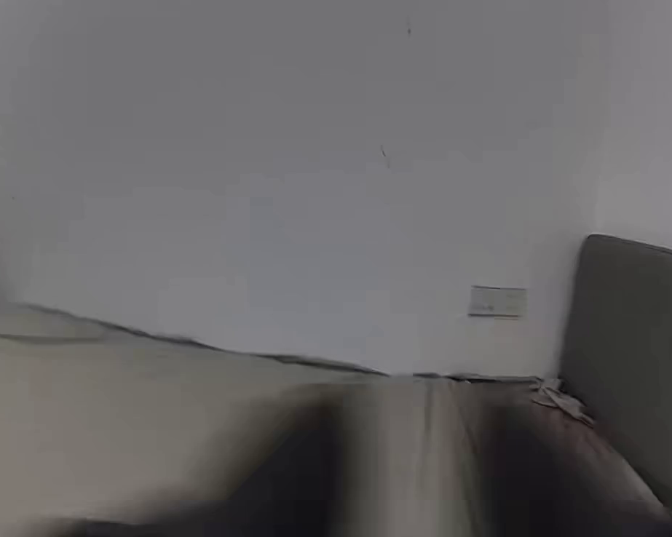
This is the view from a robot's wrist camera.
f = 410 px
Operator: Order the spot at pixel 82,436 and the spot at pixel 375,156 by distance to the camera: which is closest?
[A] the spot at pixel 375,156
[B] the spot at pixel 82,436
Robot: [B]
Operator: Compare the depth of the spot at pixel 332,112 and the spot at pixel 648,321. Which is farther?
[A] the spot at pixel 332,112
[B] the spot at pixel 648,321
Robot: [A]
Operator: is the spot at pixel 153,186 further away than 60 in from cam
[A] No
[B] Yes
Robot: [A]
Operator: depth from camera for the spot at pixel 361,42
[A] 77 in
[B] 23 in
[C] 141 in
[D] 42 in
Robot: [D]
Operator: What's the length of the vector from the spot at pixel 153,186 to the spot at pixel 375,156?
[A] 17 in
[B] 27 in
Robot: [B]
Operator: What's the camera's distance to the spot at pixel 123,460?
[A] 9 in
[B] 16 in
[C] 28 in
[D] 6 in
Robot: [C]
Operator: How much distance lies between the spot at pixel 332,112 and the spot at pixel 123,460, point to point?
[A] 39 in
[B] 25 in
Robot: [A]
